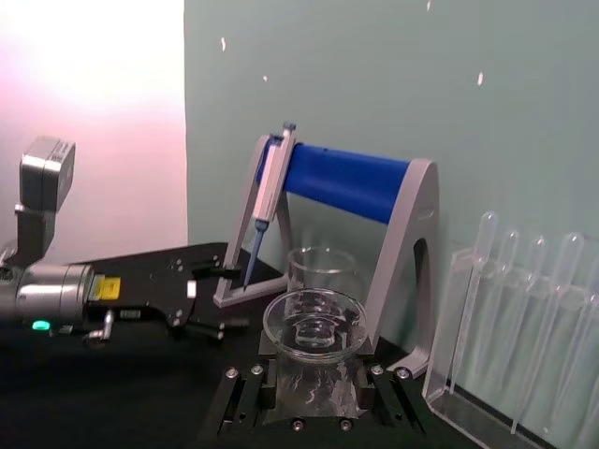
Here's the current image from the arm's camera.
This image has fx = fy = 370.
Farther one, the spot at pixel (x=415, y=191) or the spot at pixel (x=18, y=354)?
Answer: the spot at pixel (x=18, y=354)
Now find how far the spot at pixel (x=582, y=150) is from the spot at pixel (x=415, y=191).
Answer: 15.0 cm
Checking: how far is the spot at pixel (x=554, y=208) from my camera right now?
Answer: 35.2 cm
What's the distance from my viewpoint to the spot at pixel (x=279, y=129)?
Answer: 68.8 cm
